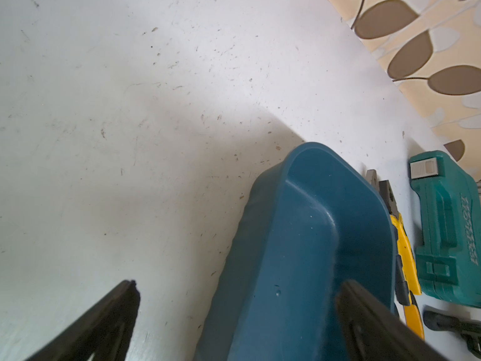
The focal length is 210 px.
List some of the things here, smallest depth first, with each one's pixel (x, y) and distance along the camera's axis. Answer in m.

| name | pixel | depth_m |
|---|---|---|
| blue plastic bin | [310, 224] | 0.249 |
| yellow and black pliers | [407, 285] | 0.314 |

